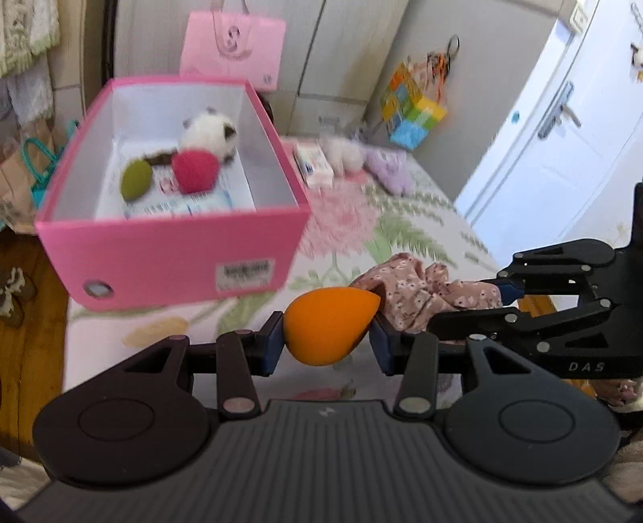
### distance the bed near (402, 237) and the orange sponge near (328, 328)
A: 31 cm
B: 49 cm
A: 31 cm

### distance the pink box near (173, 257) and the spot at (312, 350)
A: 6 cm
B: 9 cm
C: 13 cm
C: 13 cm

### distance the spot at (137, 453) and the spot at (252, 143)
A: 35 cm
B: 18 cm
A: 35 cm

